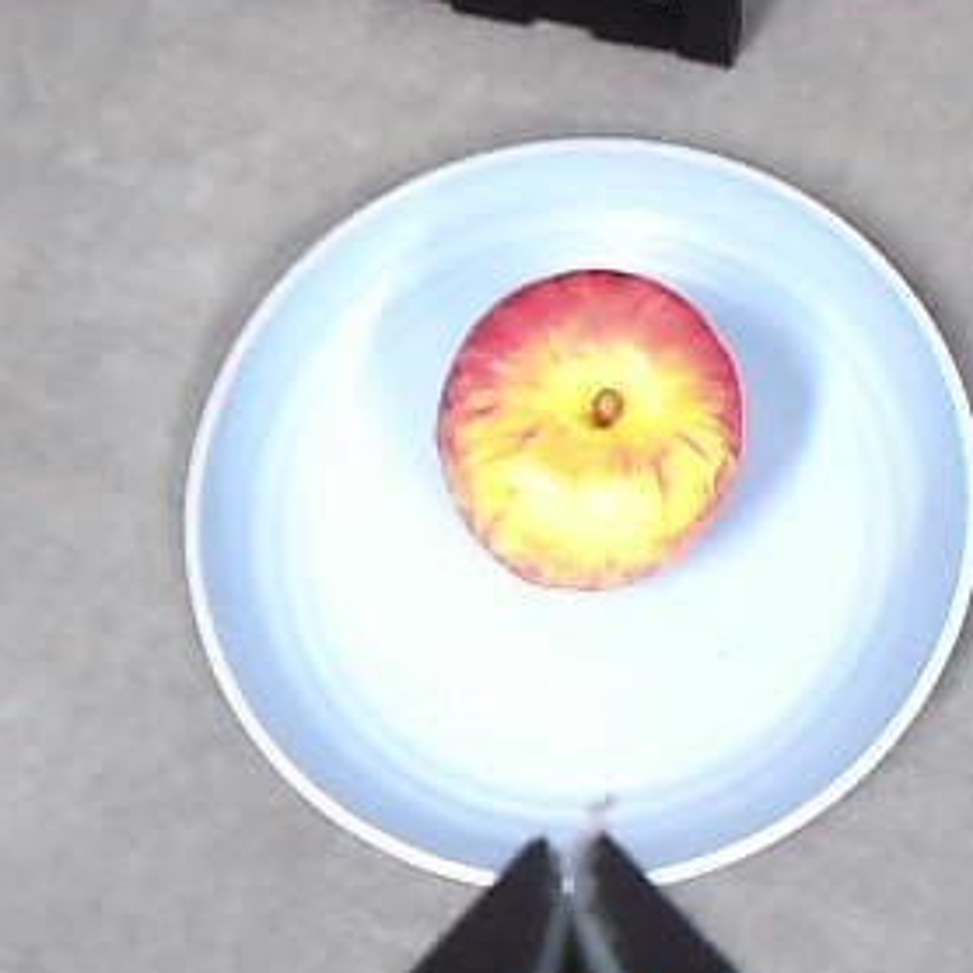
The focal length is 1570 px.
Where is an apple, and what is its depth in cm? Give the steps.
Pixel: (593, 400)
Edge pixels: (478, 538), (701, 315)
Apparent size = √((701 - 478)² + (538 - 315)²) = 315 px
Physical size ≈ 7.2 cm
Distance = focal length · physical size / apparent size = 1570 · 7.2 / 315 = 35.9 cm
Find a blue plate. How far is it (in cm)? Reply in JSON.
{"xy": [453, 708], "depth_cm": 40.6}
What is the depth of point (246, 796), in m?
0.405
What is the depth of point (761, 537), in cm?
41.1
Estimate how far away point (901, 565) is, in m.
0.398
